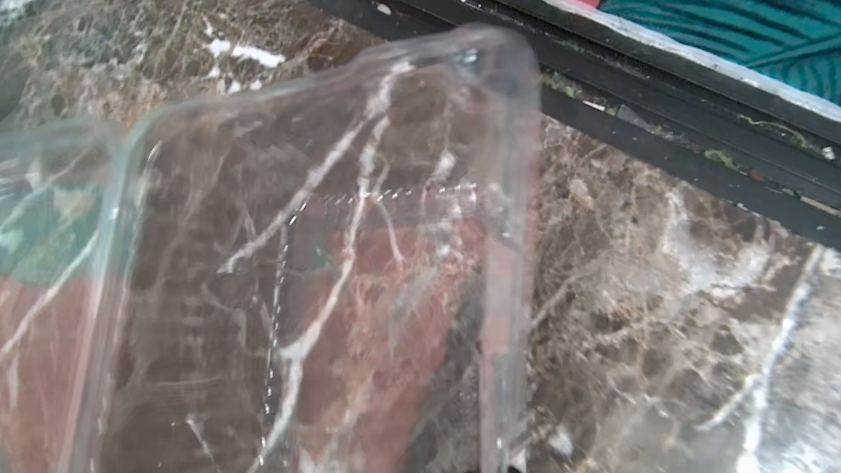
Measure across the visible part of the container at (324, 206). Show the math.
True size ≈ 16.9 cm
Edges: (125, 312), (524, 336)
Size in pixels = √((524 − 125)² + (336 − 312)²) = 400 px
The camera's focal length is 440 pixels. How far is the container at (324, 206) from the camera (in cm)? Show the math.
Depth = focal length × true size ÷ size in pixels = 440 × 16.9 ÷ 400 = 18.6 cm
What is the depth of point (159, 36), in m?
0.212
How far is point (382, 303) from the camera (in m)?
0.173
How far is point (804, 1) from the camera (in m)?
0.184
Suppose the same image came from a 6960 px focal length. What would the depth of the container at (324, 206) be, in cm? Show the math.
Depth = focal length × true size ÷ size in pixels = 6960 × 16.9 ÷ 400 = 294.1 cm
